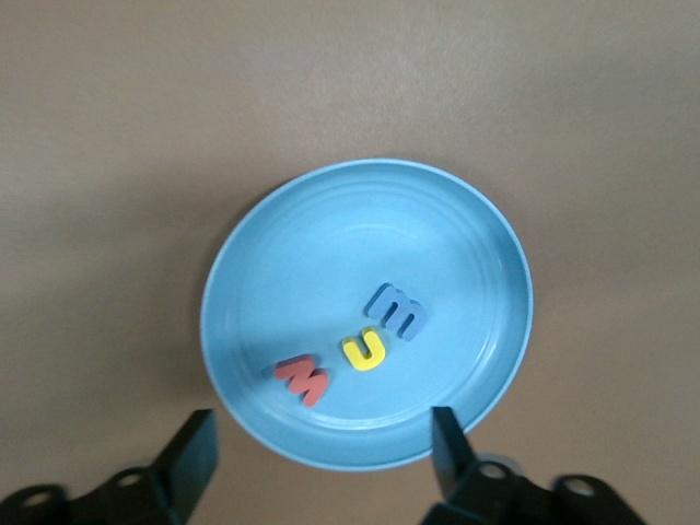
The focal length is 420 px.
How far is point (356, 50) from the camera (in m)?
0.231
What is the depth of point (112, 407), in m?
0.268
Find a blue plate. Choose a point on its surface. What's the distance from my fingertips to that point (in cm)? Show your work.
Where the fingertips would meet: pixel (324, 418), depth ≈ 16.4 cm
Blue plate: pixel (348, 229), depth ≈ 25.0 cm
Forward = object depth − fingertip depth = 25.0 − 16.4 = 8.6 cm
Right of the fingertips ≈ 0.8 cm
Down from the fingertips ≈ -8.1 cm
Straight-line distance = √(forward² + right² + down²) = √(8.6² + 0.8² + (-8.1)²) = 11.8 cm
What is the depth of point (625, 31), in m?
0.246
